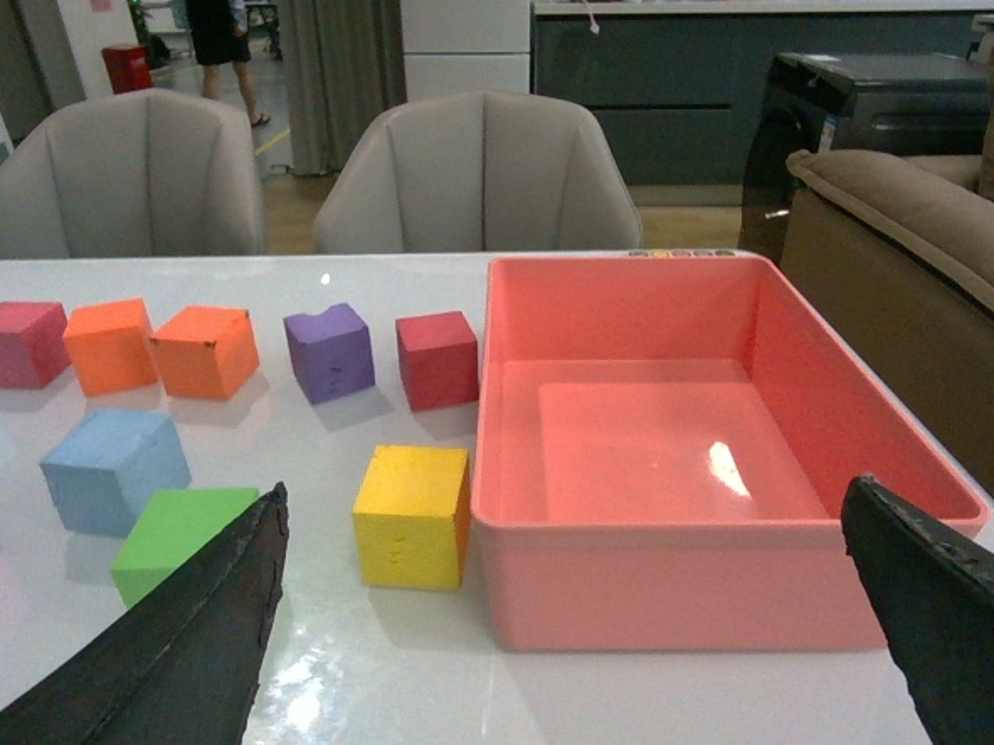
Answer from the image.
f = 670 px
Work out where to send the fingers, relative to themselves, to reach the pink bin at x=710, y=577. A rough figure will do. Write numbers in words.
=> ten centimetres right; nineteen centimetres down; fifteen centimetres forward
